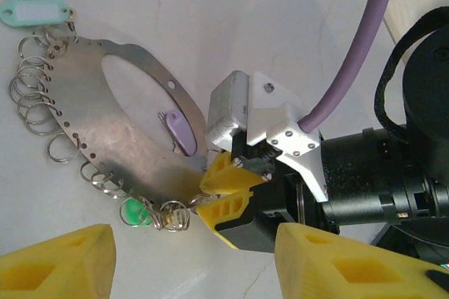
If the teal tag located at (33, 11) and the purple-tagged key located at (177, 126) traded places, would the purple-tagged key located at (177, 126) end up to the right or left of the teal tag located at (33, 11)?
left
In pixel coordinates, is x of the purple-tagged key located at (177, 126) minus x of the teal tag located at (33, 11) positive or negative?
positive
